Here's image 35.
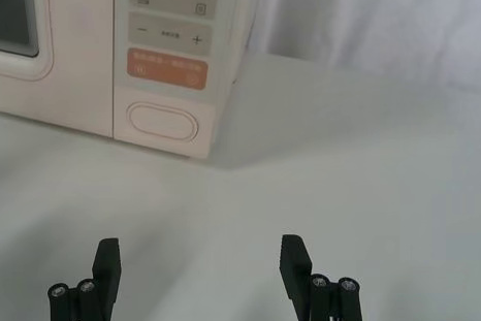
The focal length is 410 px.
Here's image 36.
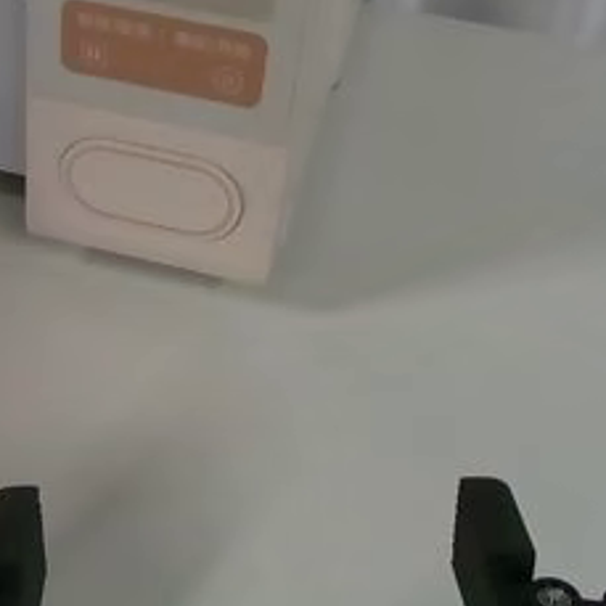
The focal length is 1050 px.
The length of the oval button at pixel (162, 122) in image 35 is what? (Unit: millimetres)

58 millimetres.

